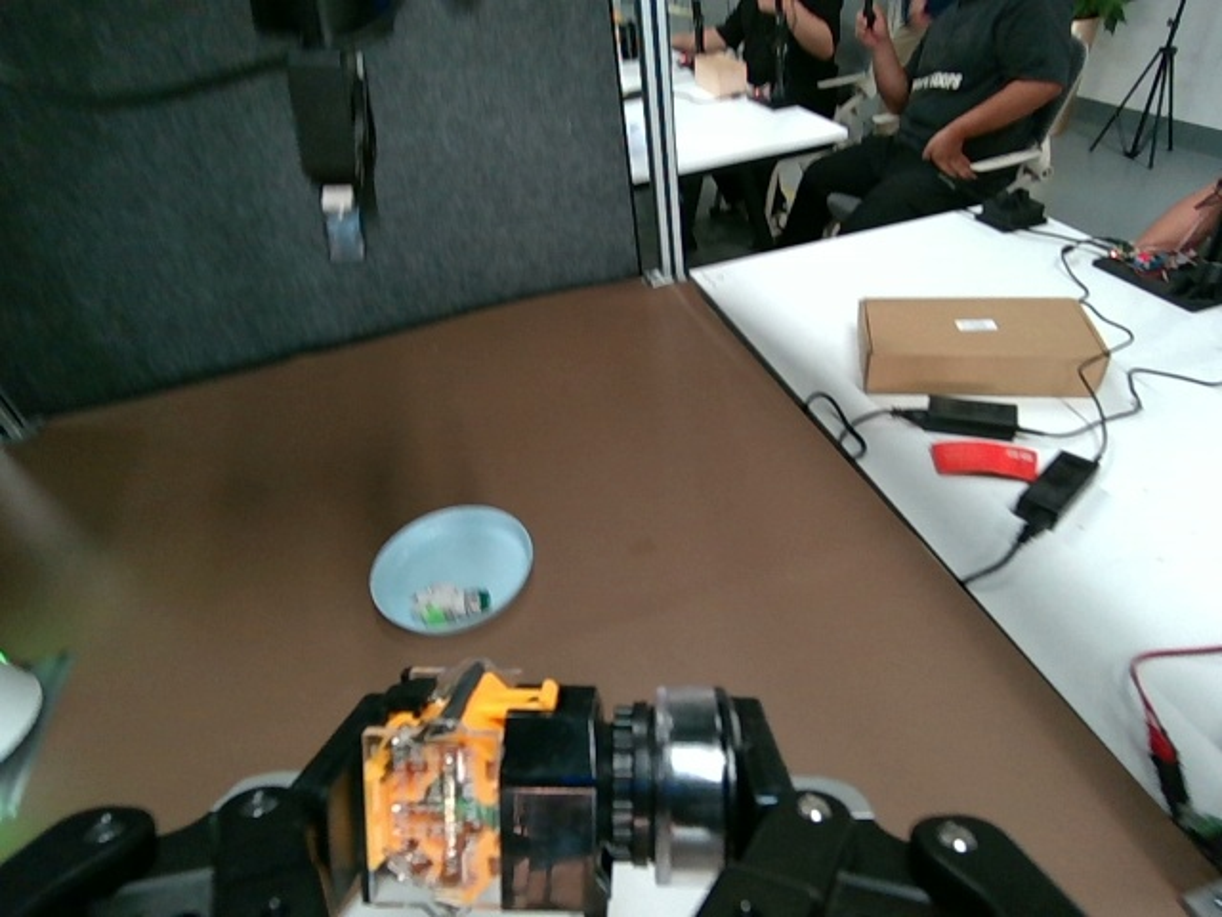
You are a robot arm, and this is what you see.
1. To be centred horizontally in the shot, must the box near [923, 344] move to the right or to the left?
left
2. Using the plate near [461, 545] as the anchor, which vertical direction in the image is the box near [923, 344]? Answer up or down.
up
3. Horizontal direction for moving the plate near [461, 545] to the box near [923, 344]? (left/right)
right
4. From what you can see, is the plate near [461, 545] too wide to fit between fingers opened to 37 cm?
no
